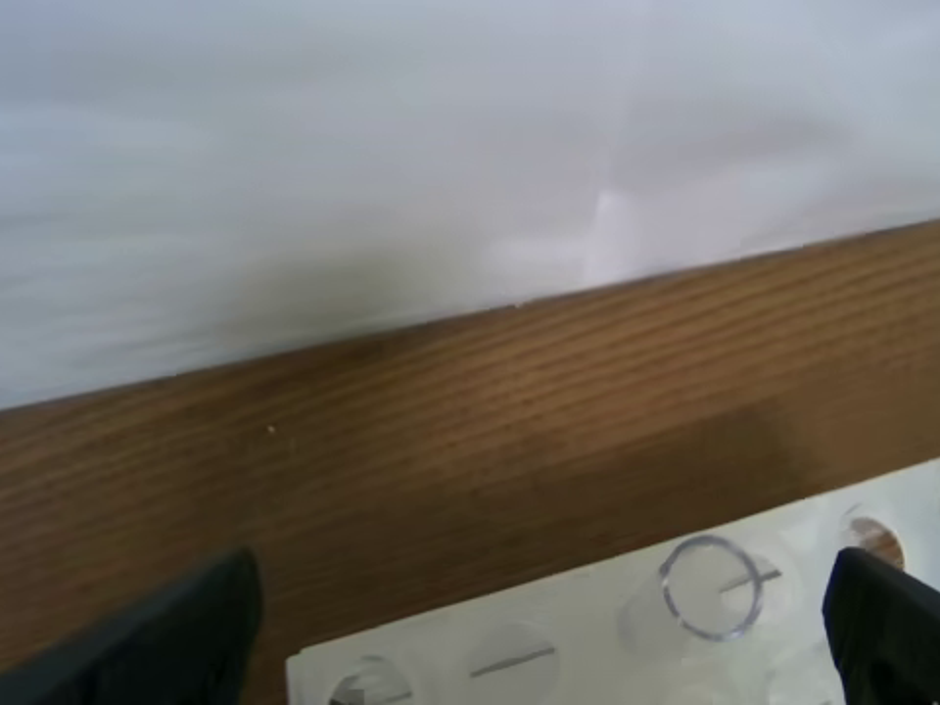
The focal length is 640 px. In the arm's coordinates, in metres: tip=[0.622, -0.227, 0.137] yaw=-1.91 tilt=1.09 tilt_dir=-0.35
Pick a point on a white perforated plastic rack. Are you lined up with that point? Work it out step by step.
White perforated plastic rack: pixel (600, 611)
Going straight down, the gripper lands at: (533, 652)
Offset right in the image ≈ 0.015 m
Offset up in the image ≈ 0.008 m
Image right, in the arm's axes = (cos(yaw), sin(yaw)) = (cos(-1.91), sin(-1.91)) = (-0.333, -0.943)
Image up, in the arm's axes = (-sin(yaw), cos(yaw)) = (0.943, -0.333)
Move = offset right × image right + offset up × image up = 0.015 × (-0.333, -0.943) + 0.008 × (0.943, -0.333) = (0.003, -0.017) m
Target = tip + move = (0.622, -0.227) + (0.003, -0.017) = (0.625, -0.244) m
Length of the move = √(0.003² + (-0.017)²) = 0.017 m
Lined up (within 0.02 m)? 0.017 < 0.02, so yes
